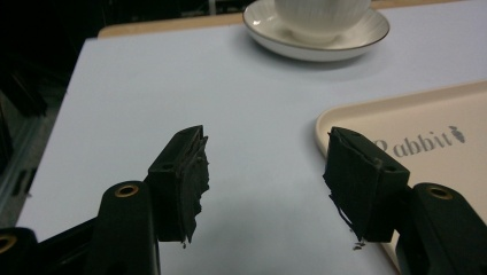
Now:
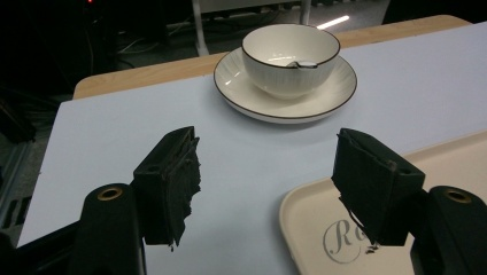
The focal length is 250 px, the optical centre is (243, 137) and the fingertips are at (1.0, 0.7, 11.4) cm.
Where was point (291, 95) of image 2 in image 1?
[324, 36]
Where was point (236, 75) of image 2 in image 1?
[266, 20]
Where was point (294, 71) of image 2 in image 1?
[329, 2]
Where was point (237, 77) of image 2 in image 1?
[265, 22]
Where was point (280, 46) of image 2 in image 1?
out of view
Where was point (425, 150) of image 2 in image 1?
[453, 88]
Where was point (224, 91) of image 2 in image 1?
[254, 30]
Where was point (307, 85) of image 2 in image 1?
[341, 20]
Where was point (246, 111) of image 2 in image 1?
[277, 45]
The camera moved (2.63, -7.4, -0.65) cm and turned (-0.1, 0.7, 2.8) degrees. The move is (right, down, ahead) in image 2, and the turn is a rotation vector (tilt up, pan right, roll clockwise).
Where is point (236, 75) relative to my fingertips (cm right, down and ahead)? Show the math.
In image 1: (266, 20)
Lens distortion: small
With the camera's turn undone = (266, 20) rotated by (0.1, -0.7, -2.8) degrees = (257, 19)
Disparity in y = 19 − 75 = -56 px
Pixels from centre = 19 − 137 = -118 px
Depth = (focal length × move down − pixels from centre × move ahead) ÷ disparity = (250 × (-7.4) − (-118) × (-0.65)) ÷ (-56) = (-1850 − 76.7) ÷ (-56) = -1926.7 ÷ (-56) = 34.4 cm
Right of the camera ≈ -1.1 cm
Down from the camera ≈ -8.7 cm
From the fingertips = (right, down, depth) − fingertips = (-1.1, -8.7, 34.4) − (1.0, 0.7, 11.4) = (-2.1, -9.4, 23.0) cm
Is that point where the fingertips would close? no
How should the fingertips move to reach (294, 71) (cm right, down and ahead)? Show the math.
In image 1: (329, 2)
Lens distortion: small
With the camera's turn undone = (329, 2) rotated by (0.1, -0.7, -2.8) degrees = (319, -2)
Disparity in y = -2 − 71 = -73 px
Pixels from centre = -2 − 137 = -139 px
Depth = (focal length × move down − pixels from centre × move ahead) ÷ disparity = (250 × (-7.4) − (-139) × (-0.65)) ÷ (-73) = (-1850 − 90.35) ÷ (-73) = -1940.35 ÷ (-73) = 26.6 cm
Right of the camera = (x − centre x) × depth ÷ focal length = (294 − 243) × 26.6 ÷ 250 = 5.4 cm
Down from the camera = (y − centre y) × depth ÷ focal length = (71 − 137) × 26.6 ÷ 250 = -7.0 cm
From the fingertips = (right, down, depth) − fingertips = (5.4, -7.0, 26.6) − (1.0, 0.7, 11.4) = (4.4, -7.7, 15.2) cm
Is that point where the fingertips would close? no
